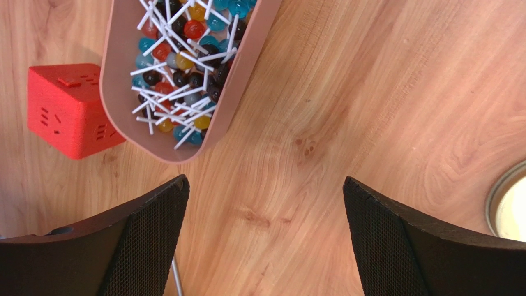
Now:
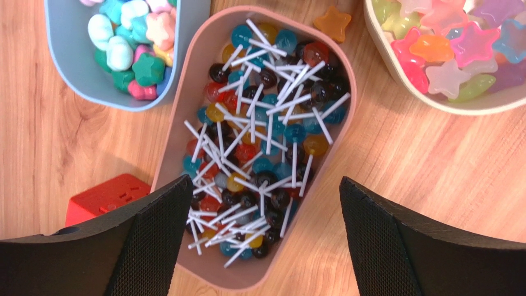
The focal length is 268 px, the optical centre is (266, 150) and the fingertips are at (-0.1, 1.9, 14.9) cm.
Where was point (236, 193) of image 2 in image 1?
[187, 75]
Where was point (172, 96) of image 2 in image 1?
out of view
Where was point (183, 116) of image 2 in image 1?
out of view
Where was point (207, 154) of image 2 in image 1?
[157, 29]
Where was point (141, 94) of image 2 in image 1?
out of view
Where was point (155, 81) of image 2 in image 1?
out of view
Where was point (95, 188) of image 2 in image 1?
[57, 66]
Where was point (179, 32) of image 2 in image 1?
out of view
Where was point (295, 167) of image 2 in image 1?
[233, 35]
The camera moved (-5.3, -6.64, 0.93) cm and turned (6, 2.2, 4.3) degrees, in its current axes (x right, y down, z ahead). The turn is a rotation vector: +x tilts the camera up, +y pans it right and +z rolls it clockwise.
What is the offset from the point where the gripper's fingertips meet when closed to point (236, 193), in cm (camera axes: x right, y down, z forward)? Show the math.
Same point in image 1: (187, 75)
Lens distortion: small
Without the rotation = (187, 75) rotated by (-6, -2.2, -4.3) degrees = (173, 110)
Parallax in y = 110 - 193 = -83 px
Pixels from centre = 110 - 150 = -40 px
Depth = (focal length * move down - pixels from centre * move ahead) / parallax = (268 * (-6.64) - (-40) * 0.93) / (-83) = (-1779.52 - (-37.2)) / (-83) = -1742.32 / (-83) = 21.0 cm
Right of the camera = (x - centre x) * depth / focal length = (236 - 266) * 21.0 / 268 = -2.4 cm
Down from the camera = (y - centre y) * depth / focal length = (193 - 150) * 21.0 / 268 = 3.4 cm
Offset = (right, down, depth) - fingertips = (-2.4, 3.4, 21.0) - (-0.1, 1.9, 14.9) = (-2.3, 1.5, 6.1) cm
Would the fingertips close on that exact spot? no
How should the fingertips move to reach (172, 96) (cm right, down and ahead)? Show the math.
Same point in image 1: out of view, so can't triangulate
Depth ~ 19.0 cm
Right of the camera = (x - centre x) * depth / focal length = (172 - 266) * 19.0 / 268 = -6.7 cm
Down from the camera = (y - centre y) * depth / focal length = (96 - 150) * 19.0 / 268 = -3.8 cm
Offset = (right, down, depth) - fingertips = (-6.7, -3.8, 19.0) - (-0.1, 1.9, 14.9) = (-6.6, -5.7, 4.1) cm
Would the fingertips close on that exact spot? no
